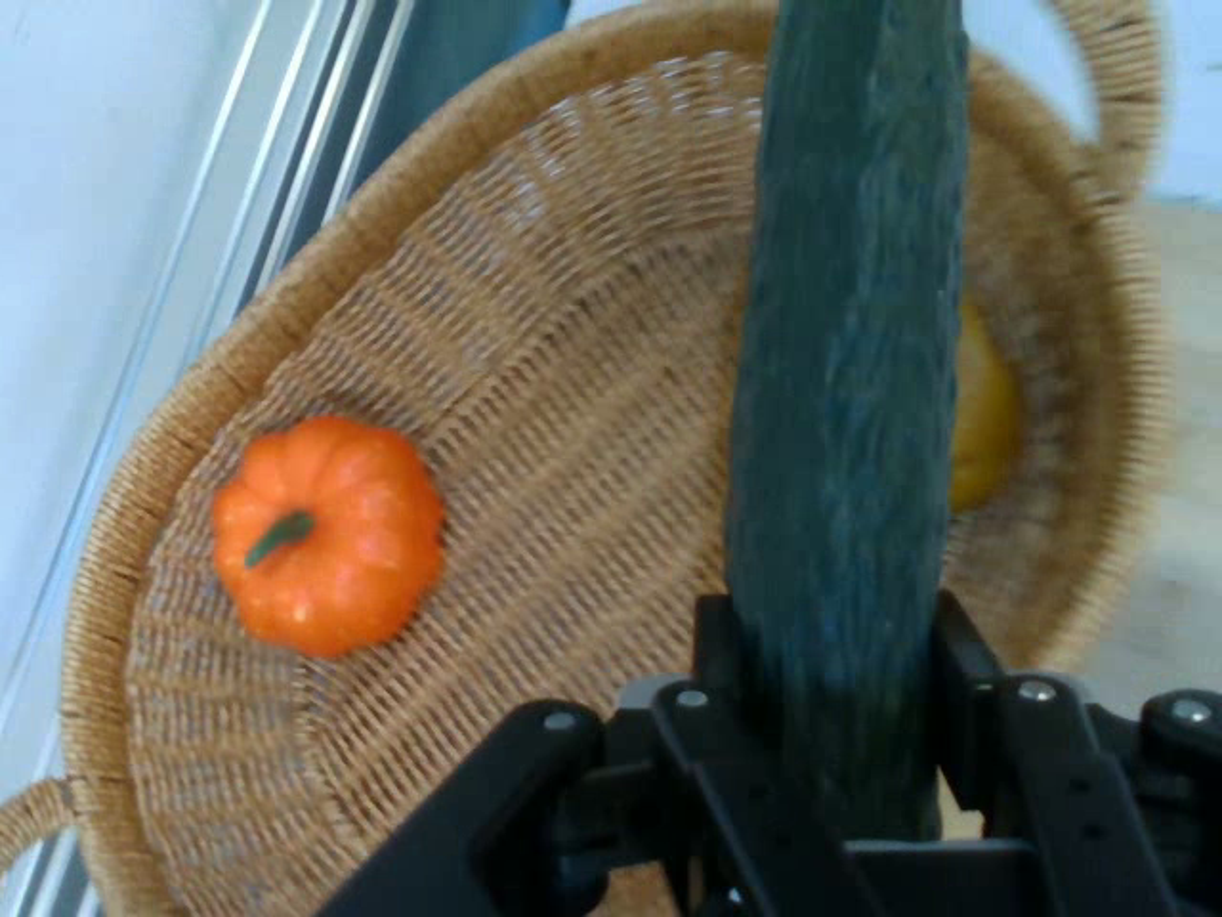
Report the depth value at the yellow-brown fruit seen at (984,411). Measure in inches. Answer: About 12.7 inches
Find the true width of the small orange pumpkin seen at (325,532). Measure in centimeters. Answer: About 7.5 centimeters
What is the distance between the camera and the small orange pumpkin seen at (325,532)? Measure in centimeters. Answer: About 38.1 centimeters
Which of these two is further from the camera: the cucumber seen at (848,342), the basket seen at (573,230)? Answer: The basket
